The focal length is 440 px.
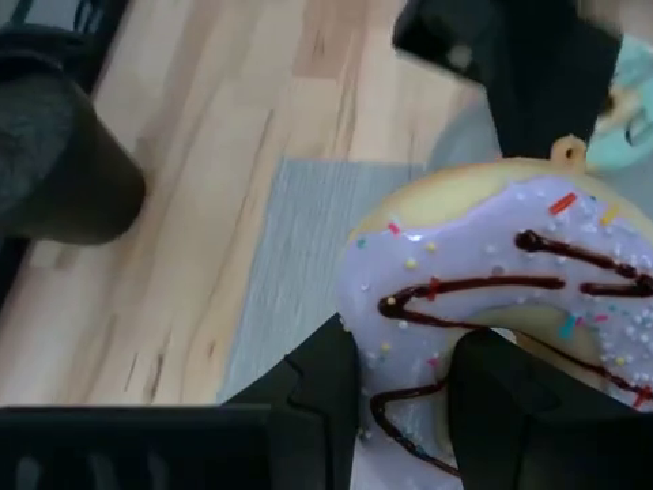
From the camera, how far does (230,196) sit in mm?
345

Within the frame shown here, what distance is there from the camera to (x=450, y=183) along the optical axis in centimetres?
7.6

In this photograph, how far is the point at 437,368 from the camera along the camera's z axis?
0.079 meters

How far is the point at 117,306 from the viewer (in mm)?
338

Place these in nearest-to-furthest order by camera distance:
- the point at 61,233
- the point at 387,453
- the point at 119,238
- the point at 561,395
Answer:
the point at 561,395, the point at 387,453, the point at 61,233, the point at 119,238

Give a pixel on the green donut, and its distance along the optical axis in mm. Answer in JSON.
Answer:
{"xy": [633, 95], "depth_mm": 247}

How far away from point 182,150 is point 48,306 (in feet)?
0.521

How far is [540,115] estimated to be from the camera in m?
0.107

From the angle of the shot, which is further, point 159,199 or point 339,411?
point 159,199

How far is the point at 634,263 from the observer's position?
69 millimetres

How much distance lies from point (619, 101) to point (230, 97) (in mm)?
286

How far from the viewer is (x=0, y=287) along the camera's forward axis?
14.23 inches

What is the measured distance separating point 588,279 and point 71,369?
0.357 m

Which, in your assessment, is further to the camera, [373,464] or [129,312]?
[129,312]

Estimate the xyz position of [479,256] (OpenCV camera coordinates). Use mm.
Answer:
(25, 2, 71)

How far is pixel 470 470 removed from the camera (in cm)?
7.9

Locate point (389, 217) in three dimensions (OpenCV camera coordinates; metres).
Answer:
(0.011, -0.005, 0.076)

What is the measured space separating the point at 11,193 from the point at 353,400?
0.273 m
